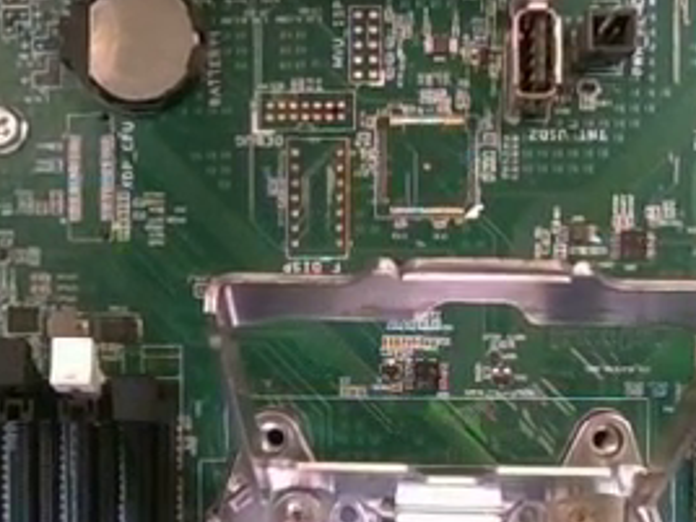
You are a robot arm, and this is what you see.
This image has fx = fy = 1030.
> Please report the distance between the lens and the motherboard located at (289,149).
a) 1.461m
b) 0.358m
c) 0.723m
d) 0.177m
d
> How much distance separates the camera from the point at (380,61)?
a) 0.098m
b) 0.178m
b
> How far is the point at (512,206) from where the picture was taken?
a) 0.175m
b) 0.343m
a
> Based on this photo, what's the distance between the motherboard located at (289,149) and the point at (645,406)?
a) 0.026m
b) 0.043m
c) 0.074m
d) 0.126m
c
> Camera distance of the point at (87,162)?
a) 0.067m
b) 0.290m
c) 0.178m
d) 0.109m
c
